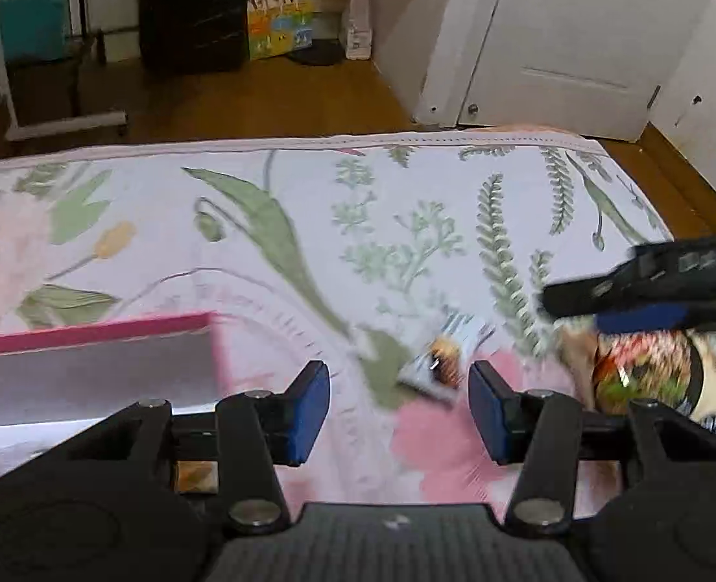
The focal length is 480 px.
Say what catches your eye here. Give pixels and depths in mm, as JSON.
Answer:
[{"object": "bed", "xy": [258, 222], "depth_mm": 454}, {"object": "pink box", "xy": [44, 371], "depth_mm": 252}, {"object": "small white snack bar wrapper", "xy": [443, 356], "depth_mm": 342}]

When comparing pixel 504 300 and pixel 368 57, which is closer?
pixel 504 300

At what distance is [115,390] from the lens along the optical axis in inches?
11.23

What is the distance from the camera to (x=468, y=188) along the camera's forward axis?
1.737 ft

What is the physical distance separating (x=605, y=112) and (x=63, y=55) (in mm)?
1887

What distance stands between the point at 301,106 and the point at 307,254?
1.149 meters

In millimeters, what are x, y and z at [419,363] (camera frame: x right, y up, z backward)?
(43, -52, -341)

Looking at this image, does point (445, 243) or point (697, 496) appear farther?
point (445, 243)

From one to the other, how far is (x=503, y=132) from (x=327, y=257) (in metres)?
0.364

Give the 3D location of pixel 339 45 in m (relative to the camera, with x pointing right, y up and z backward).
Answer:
(-0.084, 0.950, -1.715)

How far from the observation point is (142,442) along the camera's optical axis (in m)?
0.083

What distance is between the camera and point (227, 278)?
406 mm

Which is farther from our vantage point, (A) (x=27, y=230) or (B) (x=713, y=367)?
(A) (x=27, y=230)

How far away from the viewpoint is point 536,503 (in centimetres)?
6.1

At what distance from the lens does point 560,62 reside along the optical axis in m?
1.348

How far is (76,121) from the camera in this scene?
113.3 centimetres

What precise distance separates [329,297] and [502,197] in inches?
9.84

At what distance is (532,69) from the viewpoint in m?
1.359
